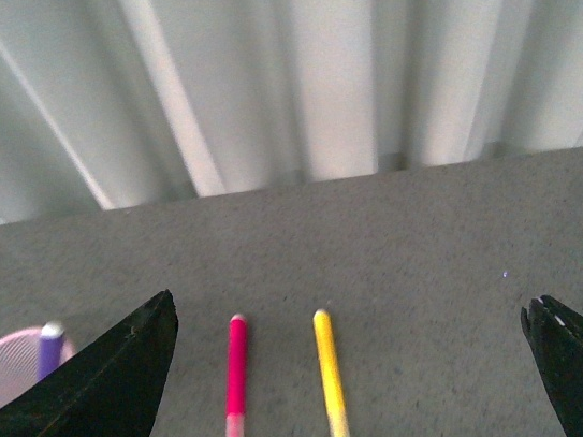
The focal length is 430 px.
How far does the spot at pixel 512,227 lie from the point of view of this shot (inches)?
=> 18.6 in
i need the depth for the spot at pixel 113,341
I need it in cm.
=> 8.1 cm
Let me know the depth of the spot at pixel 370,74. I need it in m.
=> 0.467 m
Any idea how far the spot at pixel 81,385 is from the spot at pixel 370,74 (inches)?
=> 17.9 in
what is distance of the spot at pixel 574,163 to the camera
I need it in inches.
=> 20.6 in
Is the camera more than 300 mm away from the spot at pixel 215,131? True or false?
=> true
